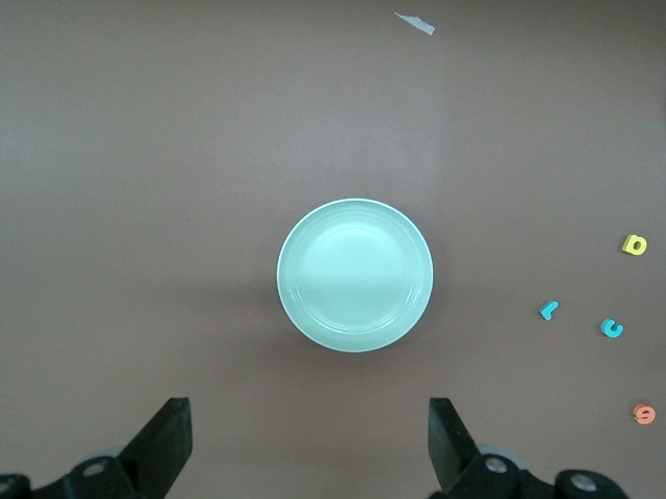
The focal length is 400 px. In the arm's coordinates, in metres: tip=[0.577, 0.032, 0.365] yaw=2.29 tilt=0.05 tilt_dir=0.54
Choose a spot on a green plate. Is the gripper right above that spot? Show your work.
Green plate: pixel (355, 262)
Going straight down, the gripper lands at: (330, 263)
Error right in the image: about 0.033 m
Error up in the image: about 0.001 m
Image right, in the arm's axes = (cos(yaw), sin(yaw)) = (cos(2.29), sin(2.29)) = (-0.659, 0.752)
Image up, in the arm's axes = (-sin(yaw), cos(yaw)) = (-0.752, -0.659)
Move = error right * image right + error up * image up = 0.033 * (-0.659, 0.752) + 0.001 * (-0.752, -0.659) = (-0.022, 0.024) m
Target = tip + move = (0.577, 0.032) + (-0.022, 0.024) = (0.555, 0.056) m
Length of the move = sqrt((-0.022)^2 + 0.024^2) = 0.033 m
Lined up (within 0.02 m)? 0.033 >= 0.02, so no
